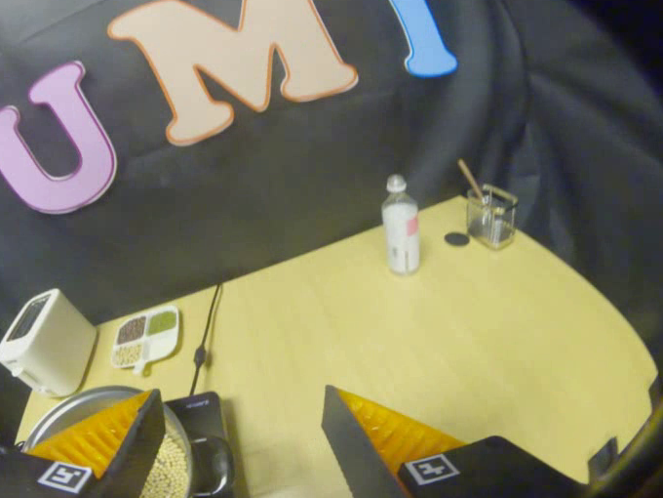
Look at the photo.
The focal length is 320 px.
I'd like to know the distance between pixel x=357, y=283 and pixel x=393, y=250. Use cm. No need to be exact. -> 10
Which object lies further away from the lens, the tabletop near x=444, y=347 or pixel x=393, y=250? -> pixel x=393, y=250
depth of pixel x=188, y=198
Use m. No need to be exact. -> 0.49
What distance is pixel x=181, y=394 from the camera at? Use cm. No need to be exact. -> 39
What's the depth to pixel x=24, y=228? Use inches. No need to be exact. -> 14
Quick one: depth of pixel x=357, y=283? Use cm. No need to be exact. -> 58
